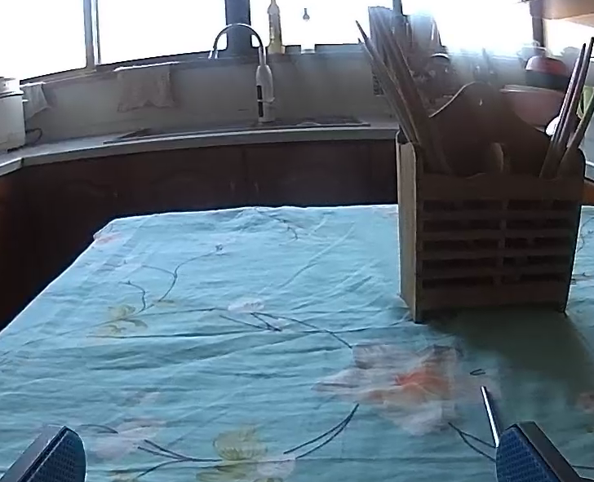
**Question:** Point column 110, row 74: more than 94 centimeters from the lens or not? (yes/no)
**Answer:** yes

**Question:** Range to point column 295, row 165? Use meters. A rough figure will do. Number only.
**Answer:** 1.40

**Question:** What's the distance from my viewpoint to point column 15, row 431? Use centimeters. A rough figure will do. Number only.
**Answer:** 25

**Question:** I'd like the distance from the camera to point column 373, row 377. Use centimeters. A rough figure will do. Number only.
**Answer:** 31

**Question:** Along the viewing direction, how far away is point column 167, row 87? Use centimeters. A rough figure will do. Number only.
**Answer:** 184

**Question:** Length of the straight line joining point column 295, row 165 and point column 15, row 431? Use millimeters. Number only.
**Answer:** 1203

